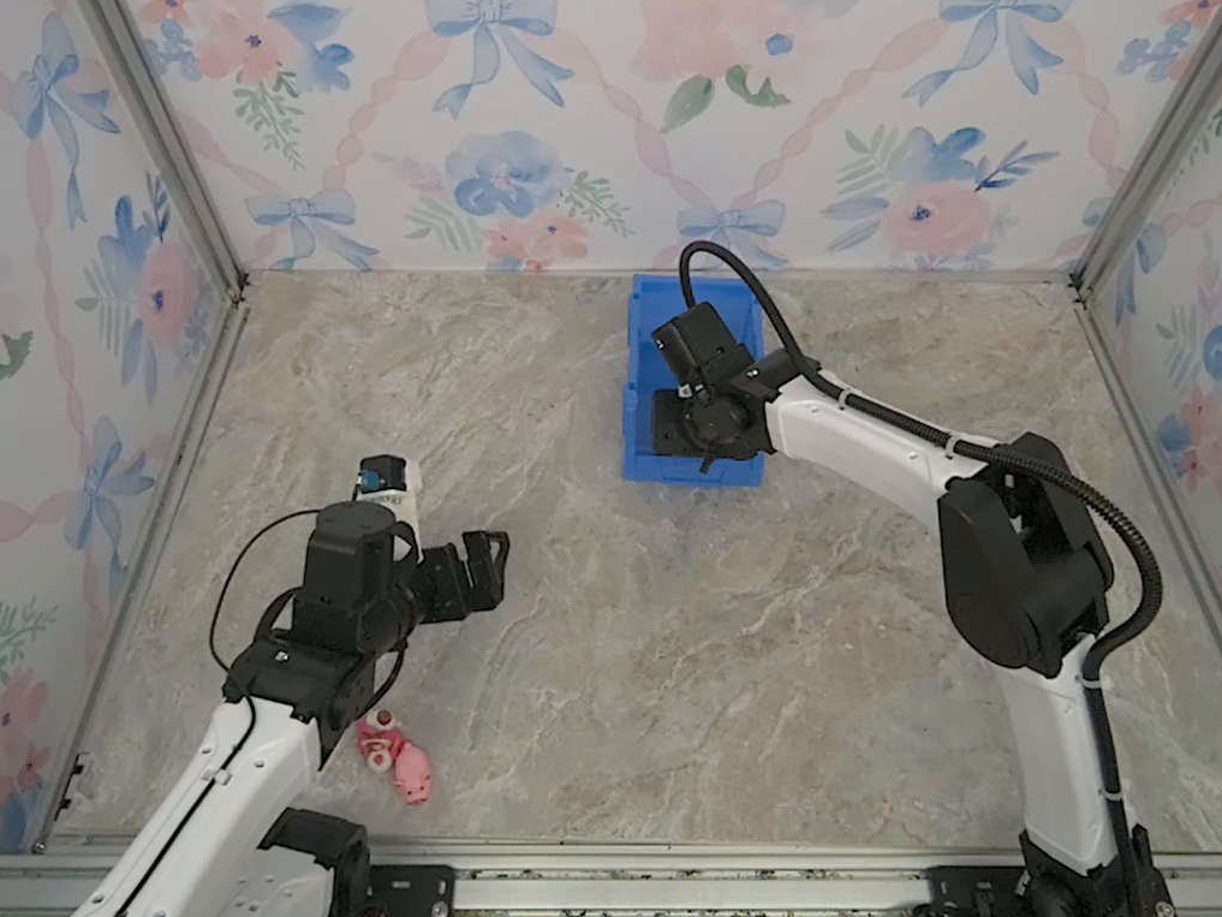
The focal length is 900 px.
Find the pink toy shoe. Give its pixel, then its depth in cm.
(379, 739), 80.6 cm
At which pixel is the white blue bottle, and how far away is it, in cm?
(385, 478), 74.2 cm
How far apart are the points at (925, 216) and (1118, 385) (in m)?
0.329
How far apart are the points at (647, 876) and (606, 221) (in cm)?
76.4
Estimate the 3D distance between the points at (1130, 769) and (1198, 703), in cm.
10.8
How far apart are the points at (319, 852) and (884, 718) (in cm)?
52.3
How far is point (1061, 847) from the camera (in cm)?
64.7
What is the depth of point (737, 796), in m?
0.818
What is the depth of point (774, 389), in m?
0.708
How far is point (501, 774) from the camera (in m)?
0.830
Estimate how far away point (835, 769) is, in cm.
83.4
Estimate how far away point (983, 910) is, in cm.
75.2
